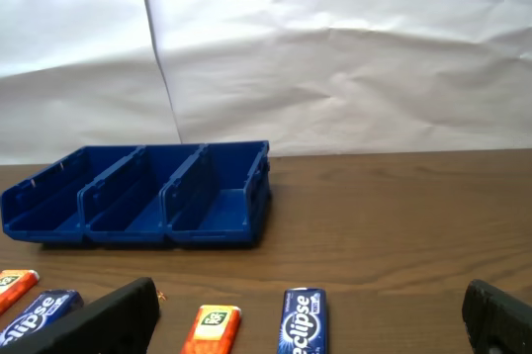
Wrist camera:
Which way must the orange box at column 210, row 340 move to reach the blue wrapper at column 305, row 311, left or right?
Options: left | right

right

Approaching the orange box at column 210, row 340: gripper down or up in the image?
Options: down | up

down

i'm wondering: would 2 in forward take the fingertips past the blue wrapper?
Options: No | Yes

No

